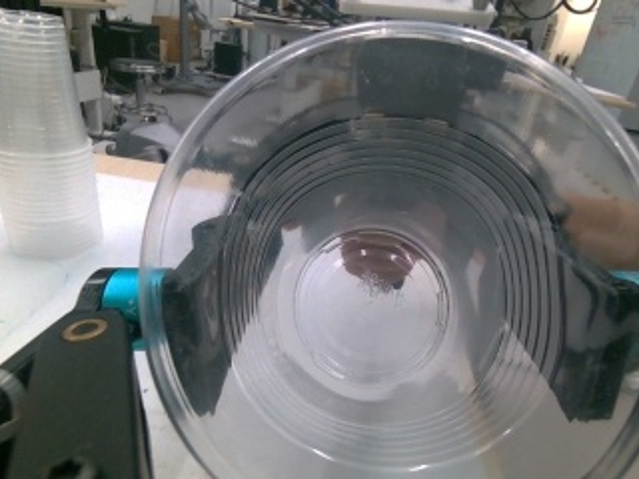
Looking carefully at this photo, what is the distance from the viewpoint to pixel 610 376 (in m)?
0.073

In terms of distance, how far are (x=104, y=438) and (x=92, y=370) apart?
0.044 ft

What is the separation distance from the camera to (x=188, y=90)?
395.2 cm

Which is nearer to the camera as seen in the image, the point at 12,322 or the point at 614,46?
the point at 12,322

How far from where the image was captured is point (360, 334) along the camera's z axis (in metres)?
0.110

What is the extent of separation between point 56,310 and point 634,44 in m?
4.829

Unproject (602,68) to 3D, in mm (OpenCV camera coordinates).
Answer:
(2643, -1597, 3920)

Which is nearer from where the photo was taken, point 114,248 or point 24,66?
point 24,66

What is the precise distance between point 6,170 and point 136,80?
10.164ft

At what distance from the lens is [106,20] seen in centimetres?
309.4

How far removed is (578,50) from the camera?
399.8cm

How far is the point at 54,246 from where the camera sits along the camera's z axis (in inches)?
14.29

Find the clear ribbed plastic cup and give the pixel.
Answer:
(402, 270)

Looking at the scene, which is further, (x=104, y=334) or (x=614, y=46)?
(x=614, y=46)

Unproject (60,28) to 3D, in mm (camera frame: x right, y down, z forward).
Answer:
(-185, -151, 316)

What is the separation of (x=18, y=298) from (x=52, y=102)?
14.4 centimetres

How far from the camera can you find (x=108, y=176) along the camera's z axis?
535 millimetres

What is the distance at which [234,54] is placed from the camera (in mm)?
4327
